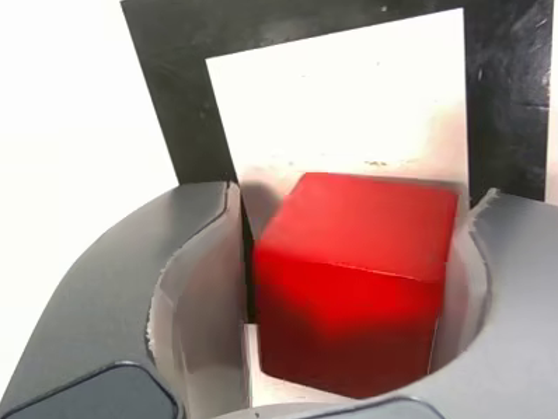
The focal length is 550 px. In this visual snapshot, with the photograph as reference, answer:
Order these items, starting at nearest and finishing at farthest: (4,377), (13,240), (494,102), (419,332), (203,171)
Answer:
1. (419,332)
2. (494,102)
3. (203,171)
4. (13,240)
5. (4,377)

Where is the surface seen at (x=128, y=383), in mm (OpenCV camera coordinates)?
(-20, 23, 69)

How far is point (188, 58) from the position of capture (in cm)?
14.0

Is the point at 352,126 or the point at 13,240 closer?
the point at 352,126

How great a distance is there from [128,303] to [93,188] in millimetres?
92

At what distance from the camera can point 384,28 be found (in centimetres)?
13.0

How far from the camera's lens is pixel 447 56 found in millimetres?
131

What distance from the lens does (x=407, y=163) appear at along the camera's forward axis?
5.73 inches

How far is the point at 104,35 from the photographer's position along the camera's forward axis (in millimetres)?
140

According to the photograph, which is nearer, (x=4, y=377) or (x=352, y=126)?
(x=352, y=126)

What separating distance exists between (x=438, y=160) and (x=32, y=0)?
0.366 ft

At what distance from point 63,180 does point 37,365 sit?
0.333 feet

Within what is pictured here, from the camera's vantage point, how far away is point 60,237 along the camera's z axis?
0.578ft

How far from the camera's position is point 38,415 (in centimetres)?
6.6

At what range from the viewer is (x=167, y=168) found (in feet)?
0.515

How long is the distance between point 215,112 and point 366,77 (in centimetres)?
4.0

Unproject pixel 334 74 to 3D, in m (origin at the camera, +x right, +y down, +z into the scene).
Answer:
(0.013, -0.033, 0.137)

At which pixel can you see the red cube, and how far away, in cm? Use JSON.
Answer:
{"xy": [354, 283], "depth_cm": 11.2}
